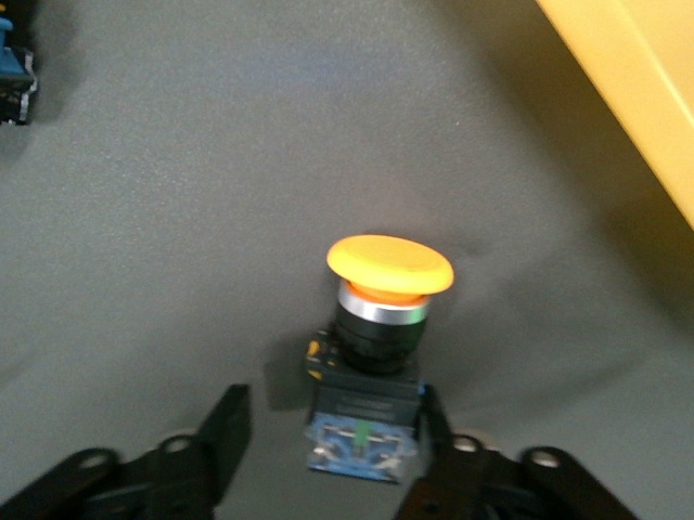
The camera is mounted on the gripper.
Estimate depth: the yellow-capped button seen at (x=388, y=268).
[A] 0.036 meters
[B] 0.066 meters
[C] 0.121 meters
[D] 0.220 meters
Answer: C
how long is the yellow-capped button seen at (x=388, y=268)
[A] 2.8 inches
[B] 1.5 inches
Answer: B
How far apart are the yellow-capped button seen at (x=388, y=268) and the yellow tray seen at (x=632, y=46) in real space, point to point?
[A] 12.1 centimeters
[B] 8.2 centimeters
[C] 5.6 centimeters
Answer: B
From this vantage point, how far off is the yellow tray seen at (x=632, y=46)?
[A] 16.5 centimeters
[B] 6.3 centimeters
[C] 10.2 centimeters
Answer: C
